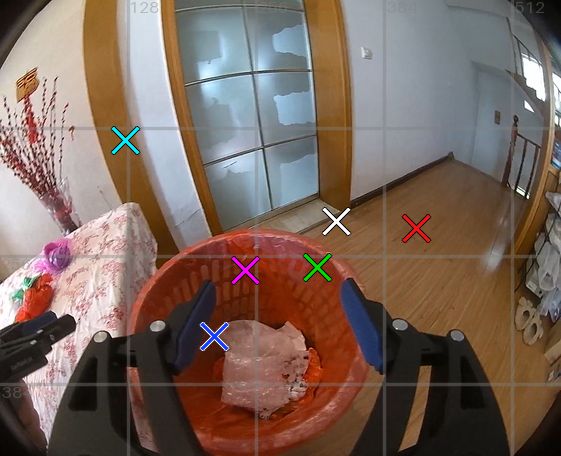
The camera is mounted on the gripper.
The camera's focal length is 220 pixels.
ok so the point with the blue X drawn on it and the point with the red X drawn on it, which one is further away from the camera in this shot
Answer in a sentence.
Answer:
For the point with the blue X drawn on it versus the point with the red X drawn on it, the deeper object is the point with the red X drawn on it.
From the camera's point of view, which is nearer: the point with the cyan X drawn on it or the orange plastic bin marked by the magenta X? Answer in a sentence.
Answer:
Of the point with the cyan X drawn on it and the orange plastic bin marked by the magenta X, the lower depth value goes to the orange plastic bin marked by the magenta X.
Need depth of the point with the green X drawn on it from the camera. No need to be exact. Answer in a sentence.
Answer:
Along the camera's viewing axis, the point with the green X drawn on it is 275 millimeters out.
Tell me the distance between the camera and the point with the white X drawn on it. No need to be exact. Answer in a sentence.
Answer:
The range from the camera to the point with the white X drawn on it is 1560 millimeters.
